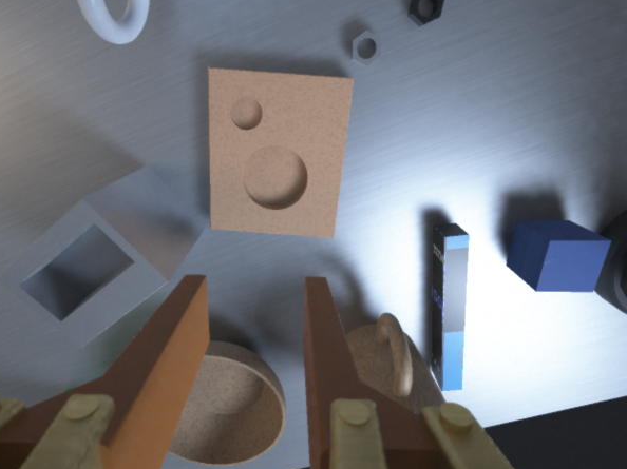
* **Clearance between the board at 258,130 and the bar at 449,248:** 70 mm
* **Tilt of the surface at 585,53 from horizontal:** 0 degrees
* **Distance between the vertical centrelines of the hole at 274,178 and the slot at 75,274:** 106 mm
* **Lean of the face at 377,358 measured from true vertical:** 3 degrees
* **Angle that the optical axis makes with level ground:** 67 degrees
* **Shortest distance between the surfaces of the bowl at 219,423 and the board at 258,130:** 87 mm
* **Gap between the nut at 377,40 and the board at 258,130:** 9 mm
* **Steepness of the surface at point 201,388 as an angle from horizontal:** 0 degrees
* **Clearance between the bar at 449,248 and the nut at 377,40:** 117 mm
